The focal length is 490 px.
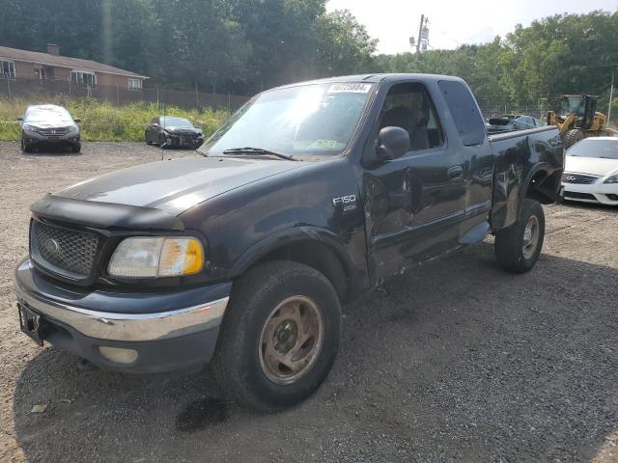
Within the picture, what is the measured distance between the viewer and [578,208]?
941 cm

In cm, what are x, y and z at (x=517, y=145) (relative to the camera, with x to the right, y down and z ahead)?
(204, -85, 477)

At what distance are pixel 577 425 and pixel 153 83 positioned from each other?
53.8 m

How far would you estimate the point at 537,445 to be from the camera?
2.54 m

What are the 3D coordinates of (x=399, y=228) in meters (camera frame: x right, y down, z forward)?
(0.63, -0.02, 3.40)

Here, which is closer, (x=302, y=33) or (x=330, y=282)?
(x=330, y=282)

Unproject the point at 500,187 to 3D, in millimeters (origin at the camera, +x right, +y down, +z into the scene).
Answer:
(1779, -408, 4523)

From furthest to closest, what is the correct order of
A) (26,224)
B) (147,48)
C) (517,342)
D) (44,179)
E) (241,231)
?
(147,48) → (44,179) → (26,224) → (517,342) → (241,231)

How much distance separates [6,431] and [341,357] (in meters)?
2.03

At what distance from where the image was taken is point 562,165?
5.55 m

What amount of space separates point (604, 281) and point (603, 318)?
1.12m

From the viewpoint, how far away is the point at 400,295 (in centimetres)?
462

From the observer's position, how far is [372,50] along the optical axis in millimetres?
65812

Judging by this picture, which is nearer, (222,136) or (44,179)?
(222,136)

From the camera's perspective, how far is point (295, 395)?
281cm

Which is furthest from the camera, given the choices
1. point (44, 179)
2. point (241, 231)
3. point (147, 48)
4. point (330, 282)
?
point (147, 48)

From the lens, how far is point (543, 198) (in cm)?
576

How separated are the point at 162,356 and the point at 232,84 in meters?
56.7

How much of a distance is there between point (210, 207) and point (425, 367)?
1879 mm

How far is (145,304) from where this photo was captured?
88.7 inches

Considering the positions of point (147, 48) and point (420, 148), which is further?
point (147, 48)

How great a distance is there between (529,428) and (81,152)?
1744 cm

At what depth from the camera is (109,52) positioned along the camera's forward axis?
5288 centimetres
